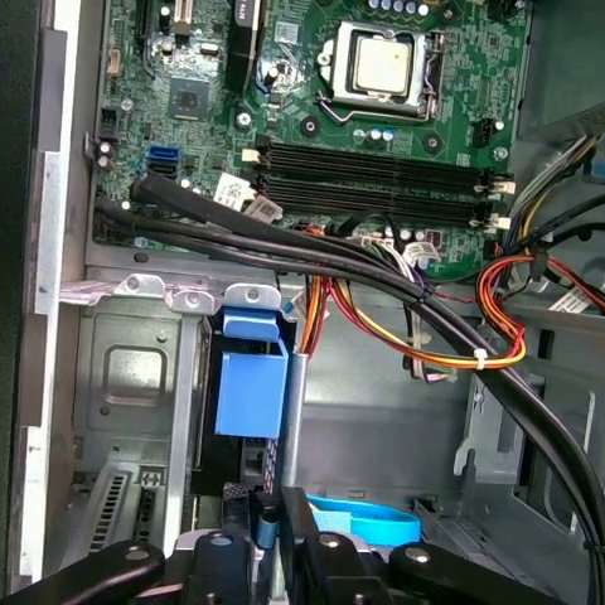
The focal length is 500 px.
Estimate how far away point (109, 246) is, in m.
0.289
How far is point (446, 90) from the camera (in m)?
0.295
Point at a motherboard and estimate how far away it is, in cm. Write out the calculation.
Pixel: (330, 110)
Opposite edges: (98, 119), (511, 141)
Apparent size = √((511 − 98)² + (141 − 119)²) = 414 px
Actual size ≈ 24.4 cm
Depth = focal length × actual size ÷ apparent size = 500 × 24.4 ÷ 414 = 29.5 cm
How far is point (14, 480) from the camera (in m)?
0.136
